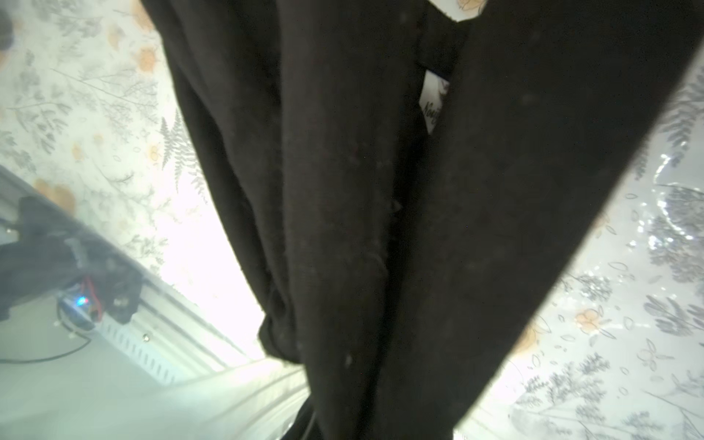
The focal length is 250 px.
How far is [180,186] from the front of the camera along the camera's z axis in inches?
9.81

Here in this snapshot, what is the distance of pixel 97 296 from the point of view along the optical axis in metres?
0.305

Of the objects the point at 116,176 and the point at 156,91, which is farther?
the point at 116,176

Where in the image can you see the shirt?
(381, 190)

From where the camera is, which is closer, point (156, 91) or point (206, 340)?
point (156, 91)

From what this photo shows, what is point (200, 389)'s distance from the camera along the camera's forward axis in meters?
0.294

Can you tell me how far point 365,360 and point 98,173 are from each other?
1.214ft

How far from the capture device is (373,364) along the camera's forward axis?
0.067 metres

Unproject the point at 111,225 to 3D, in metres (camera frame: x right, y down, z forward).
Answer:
(-0.282, 0.004, 0.285)

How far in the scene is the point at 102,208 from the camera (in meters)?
0.284

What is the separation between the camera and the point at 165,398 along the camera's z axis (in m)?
0.314

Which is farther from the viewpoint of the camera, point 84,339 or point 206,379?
point 84,339

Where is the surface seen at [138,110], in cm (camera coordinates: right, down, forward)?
(-21.7, -10.4, 24.6)

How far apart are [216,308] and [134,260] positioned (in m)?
0.118

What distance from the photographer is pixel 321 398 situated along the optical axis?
6.2 centimetres

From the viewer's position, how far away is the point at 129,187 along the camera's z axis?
0.268 m

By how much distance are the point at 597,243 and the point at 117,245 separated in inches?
18.00

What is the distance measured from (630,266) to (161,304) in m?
0.430
